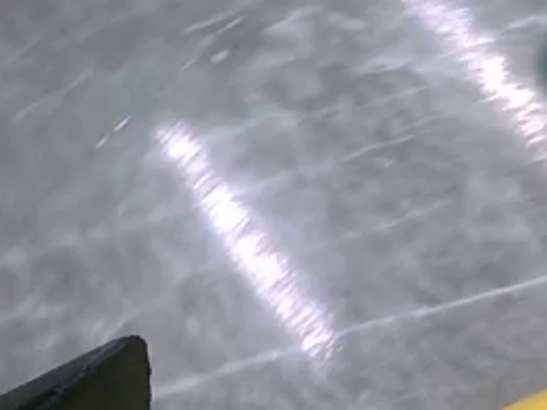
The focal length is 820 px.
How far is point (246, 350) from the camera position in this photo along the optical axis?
36.9 cm

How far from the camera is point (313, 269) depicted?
1.185 ft

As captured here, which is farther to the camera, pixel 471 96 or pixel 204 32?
pixel 204 32

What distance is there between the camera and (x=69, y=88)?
0.423 meters

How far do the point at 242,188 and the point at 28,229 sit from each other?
11.5cm

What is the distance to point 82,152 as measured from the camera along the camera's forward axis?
0.416m

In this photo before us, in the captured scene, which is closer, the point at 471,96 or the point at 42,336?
the point at 471,96

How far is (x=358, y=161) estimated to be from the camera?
360 mm

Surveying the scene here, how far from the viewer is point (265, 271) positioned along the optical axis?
37.0cm

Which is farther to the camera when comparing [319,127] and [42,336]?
[42,336]

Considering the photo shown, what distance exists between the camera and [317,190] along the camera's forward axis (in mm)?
366

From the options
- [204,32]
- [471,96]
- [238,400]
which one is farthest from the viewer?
[204,32]

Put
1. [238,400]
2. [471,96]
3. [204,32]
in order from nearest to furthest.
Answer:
[471,96] < [238,400] < [204,32]

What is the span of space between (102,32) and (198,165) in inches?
3.38

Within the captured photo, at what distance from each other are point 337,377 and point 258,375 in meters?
0.037

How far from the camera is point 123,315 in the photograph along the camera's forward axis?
39.6 cm

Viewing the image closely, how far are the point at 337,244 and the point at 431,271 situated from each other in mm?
44

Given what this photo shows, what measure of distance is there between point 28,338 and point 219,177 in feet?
0.408

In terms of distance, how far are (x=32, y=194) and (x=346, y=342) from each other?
0.176 meters

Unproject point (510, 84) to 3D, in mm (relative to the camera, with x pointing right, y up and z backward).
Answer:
(100, 51, -338)

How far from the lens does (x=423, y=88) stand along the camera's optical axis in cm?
35.3

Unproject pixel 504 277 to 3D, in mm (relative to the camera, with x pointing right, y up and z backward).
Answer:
(95, -30, -328)

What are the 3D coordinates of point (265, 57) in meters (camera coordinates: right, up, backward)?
(-0.003, 0.067, -0.384)
